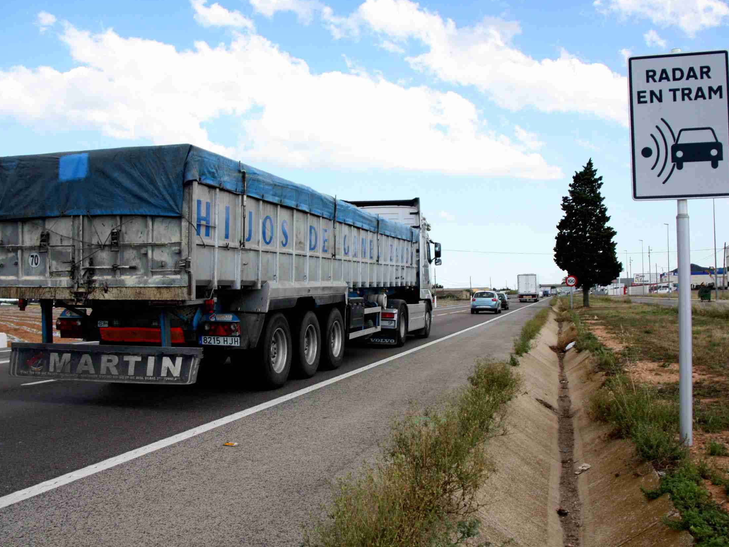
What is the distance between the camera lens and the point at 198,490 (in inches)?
187

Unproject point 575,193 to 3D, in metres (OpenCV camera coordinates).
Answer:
(16.33, -6.20, 47.44)

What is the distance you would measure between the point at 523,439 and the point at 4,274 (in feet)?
23.1

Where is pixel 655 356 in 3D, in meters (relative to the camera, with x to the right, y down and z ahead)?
(6.31, 1.80, 13.29)

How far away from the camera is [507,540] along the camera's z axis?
4.17 metres

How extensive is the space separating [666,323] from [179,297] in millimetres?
22308

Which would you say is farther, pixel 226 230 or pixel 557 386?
pixel 557 386

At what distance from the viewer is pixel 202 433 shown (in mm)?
6616

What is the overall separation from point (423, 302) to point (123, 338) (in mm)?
12158

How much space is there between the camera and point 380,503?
3.41m

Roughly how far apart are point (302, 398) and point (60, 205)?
4.14 meters

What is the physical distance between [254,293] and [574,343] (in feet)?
40.5

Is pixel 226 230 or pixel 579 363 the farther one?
pixel 579 363

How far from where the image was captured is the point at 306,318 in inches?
417

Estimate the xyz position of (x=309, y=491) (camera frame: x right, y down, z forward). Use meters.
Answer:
(-0.43, 1.68, 4.75)

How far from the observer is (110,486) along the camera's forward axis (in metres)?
4.85

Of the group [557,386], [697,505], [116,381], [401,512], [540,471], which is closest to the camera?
[401,512]

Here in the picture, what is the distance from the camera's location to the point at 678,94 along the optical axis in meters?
5.06

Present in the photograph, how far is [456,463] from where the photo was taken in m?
4.46

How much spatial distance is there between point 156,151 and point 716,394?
8297 millimetres

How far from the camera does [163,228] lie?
763 cm

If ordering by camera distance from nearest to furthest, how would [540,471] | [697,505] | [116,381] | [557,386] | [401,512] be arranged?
[401,512] < [697,505] < [540,471] < [116,381] < [557,386]

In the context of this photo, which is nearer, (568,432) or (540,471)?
(540,471)
